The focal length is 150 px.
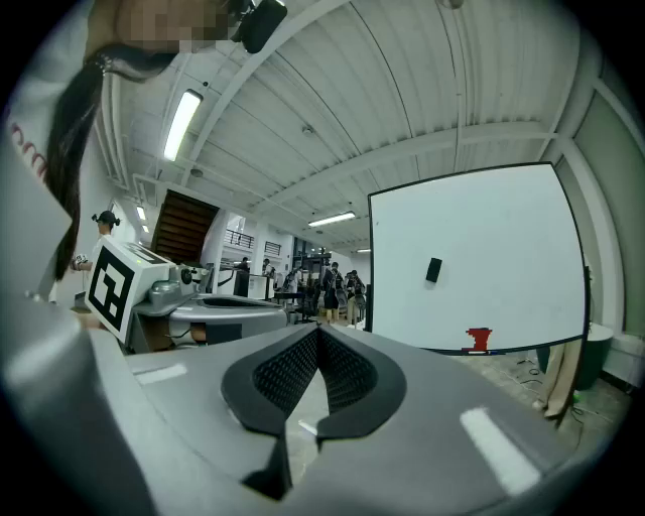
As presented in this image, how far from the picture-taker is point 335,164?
1976mm

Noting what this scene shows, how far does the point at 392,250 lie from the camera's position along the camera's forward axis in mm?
709

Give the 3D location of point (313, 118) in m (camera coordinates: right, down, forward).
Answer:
(-0.096, -1.439, 1.286)

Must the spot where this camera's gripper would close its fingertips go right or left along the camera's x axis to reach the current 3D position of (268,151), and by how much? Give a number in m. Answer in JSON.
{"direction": "left", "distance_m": 0.720}

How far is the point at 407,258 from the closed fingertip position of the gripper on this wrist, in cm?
68.4

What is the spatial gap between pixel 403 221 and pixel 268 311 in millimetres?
756

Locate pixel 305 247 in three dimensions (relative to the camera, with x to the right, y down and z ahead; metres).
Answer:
(-0.427, -0.177, 3.759)

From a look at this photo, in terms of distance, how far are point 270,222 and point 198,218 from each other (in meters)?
1.718

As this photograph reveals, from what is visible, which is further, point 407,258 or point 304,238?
point 304,238

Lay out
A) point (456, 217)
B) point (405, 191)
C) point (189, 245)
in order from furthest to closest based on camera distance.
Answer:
point (189, 245) > point (405, 191) > point (456, 217)

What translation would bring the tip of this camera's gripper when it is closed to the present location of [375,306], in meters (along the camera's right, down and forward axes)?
(0.267, 0.207, 0.603)

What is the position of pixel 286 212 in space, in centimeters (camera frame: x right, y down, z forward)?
(-79.1, -92.6, 320.1)

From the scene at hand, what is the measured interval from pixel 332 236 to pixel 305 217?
2.728 feet

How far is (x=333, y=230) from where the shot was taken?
143.77 inches

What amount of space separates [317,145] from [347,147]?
365 mm

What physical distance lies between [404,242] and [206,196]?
309.9 cm

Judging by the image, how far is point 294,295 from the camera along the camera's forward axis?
3.176m

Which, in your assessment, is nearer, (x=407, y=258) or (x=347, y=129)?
(x=407, y=258)

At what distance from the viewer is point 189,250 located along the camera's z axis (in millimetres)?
3113

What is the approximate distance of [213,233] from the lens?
2.913 m

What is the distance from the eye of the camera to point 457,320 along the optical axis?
476 millimetres

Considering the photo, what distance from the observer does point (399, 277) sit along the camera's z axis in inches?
26.24

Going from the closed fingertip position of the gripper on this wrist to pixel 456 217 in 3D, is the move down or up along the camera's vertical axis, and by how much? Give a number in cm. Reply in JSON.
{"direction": "up", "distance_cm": 22.0}

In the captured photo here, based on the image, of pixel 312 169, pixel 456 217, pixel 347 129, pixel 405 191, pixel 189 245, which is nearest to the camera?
pixel 456 217

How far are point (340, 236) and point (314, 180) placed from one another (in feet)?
5.988

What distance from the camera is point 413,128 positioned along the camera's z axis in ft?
4.070

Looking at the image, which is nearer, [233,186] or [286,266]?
[233,186]
